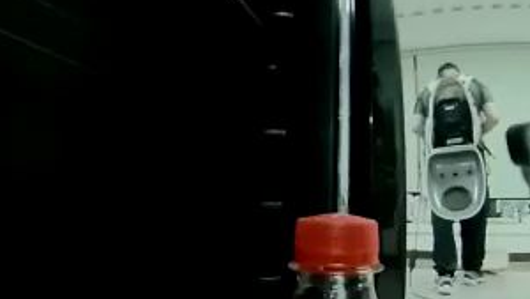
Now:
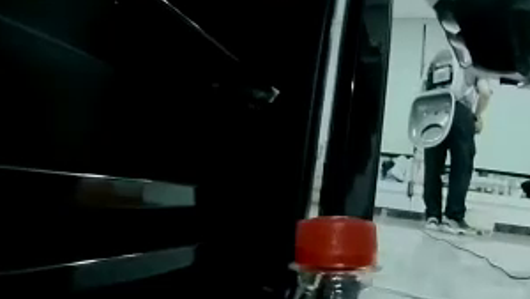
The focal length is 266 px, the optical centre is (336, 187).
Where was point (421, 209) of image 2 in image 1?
[434, 247]
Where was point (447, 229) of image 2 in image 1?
[468, 280]
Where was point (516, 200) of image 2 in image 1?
[528, 227]
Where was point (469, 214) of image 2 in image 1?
[486, 258]
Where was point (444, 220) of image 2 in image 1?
[464, 273]
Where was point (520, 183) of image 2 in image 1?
[529, 206]
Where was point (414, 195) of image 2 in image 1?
[425, 234]
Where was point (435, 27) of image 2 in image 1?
[427, 56]
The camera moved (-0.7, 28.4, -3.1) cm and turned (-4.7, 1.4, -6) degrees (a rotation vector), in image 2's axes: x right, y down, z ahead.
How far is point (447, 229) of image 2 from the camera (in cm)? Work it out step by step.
In image 1: (468, 280)
Lens distortion: too large to triangulate
Estimated depth ≈ 197.2 cm
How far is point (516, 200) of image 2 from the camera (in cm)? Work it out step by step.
In image 1: (528, 227)
Lens distortion: too large to triangulate
Estimated depth ≈ 259.5 cm
